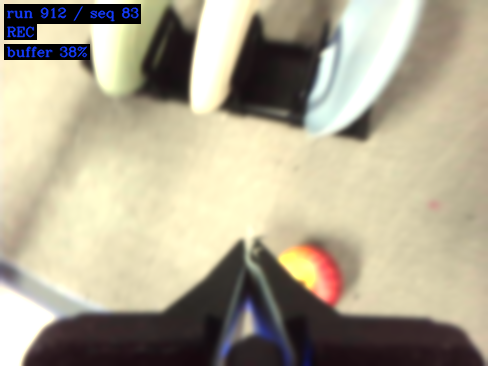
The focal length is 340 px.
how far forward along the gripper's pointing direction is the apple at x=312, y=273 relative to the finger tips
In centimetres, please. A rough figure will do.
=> 17
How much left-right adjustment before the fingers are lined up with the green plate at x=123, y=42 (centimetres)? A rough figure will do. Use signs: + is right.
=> -14
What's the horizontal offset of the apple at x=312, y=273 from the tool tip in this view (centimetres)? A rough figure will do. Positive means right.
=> 6
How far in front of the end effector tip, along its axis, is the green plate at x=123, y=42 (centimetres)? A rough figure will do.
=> 31
